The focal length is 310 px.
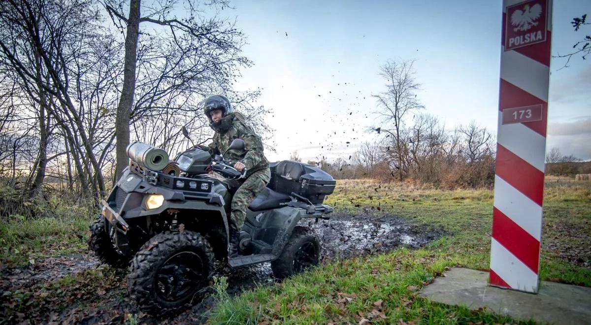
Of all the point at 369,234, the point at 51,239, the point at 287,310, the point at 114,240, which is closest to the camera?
the point at 287,310

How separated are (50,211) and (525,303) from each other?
8744mm

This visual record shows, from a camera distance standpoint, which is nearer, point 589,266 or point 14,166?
point 589,266

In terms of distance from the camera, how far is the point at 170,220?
330cm

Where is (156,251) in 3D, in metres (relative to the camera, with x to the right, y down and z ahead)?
(-1.27, 0.82, 2.81)

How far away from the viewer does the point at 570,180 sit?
7.13m

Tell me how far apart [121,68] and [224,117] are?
6.29 meters

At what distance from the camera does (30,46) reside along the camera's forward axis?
24.6 feet

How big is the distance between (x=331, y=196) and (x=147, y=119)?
8.36 meters

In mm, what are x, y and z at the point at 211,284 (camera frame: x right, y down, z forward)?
(-900, 1299, 3264)

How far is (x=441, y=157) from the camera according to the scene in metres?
17.8

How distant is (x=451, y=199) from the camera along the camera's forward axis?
12289 mm

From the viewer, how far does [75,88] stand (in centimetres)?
816

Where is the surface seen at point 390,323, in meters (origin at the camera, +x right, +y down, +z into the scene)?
(0.64, 1.09, 2.08)

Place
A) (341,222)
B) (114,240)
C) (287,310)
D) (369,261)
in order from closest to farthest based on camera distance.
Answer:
(287,310)
(114,240)
(369,261)
(341,222)

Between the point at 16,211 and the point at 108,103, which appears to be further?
the point at 108,103

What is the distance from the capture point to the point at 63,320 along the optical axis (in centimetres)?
297

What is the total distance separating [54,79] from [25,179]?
2.57m

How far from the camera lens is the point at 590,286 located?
238 centimetres

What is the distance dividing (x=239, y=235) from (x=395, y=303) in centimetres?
215

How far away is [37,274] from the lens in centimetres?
422

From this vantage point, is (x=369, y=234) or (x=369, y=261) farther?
(x=369, y=234)

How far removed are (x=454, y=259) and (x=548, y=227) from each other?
169 inches
